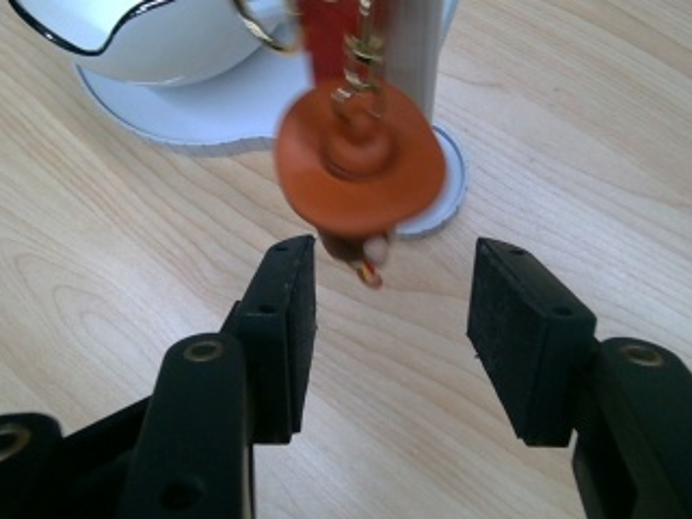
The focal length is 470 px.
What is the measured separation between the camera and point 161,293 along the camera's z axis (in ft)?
0.80

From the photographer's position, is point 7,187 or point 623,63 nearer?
point 623,63

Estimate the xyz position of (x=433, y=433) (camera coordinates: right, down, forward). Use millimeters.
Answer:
(41, 82, 219)

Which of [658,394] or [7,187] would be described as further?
[7,187]

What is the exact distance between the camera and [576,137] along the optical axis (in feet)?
0.76

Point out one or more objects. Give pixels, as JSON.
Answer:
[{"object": "orange-red charm", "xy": [360, 163]}]

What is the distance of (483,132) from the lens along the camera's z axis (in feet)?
0.78

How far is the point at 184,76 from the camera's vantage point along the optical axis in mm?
205

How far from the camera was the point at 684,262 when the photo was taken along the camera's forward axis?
217mm

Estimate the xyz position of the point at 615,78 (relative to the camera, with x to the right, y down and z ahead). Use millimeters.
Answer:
(137, -92, 234)

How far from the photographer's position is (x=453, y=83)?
243 millimetres

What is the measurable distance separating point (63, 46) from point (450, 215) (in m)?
0.18

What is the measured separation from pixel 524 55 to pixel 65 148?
0.25 m

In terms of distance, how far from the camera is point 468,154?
23.7 centimetres

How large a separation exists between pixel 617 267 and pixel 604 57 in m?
0.11

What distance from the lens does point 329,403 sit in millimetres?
226

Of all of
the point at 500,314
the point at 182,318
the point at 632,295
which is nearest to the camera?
the point at 500,314

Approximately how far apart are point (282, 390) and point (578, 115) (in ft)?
0.73
